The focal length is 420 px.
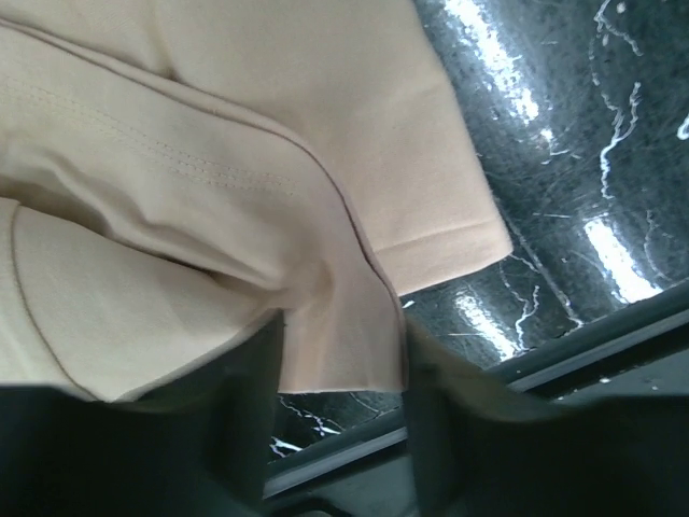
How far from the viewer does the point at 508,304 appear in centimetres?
19.9

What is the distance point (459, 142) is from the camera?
0.14m

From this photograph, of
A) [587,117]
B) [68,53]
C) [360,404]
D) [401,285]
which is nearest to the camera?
[360,404]

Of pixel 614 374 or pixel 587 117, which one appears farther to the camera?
pixel 614 374

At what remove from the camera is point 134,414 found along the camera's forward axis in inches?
1.31

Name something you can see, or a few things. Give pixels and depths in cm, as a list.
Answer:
- tan t-shirt [215, 163]: 13.5 cm

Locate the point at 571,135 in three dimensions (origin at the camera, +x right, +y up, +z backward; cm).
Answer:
(8.2, 4.6, -15.1)

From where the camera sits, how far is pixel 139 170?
0.14 metres

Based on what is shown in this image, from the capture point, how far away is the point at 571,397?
234mm

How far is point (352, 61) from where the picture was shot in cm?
12.4

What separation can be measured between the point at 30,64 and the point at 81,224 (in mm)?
51

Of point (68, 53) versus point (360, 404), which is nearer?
point (360, 404)

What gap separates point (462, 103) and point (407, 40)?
3.4 cm

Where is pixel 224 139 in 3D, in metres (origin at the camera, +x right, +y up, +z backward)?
(-0.038, 0.039, -0.131)

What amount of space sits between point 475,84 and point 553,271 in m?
0.09

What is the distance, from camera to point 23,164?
0.14m

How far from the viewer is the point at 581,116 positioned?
14.7cm

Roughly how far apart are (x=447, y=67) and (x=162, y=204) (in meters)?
0.11
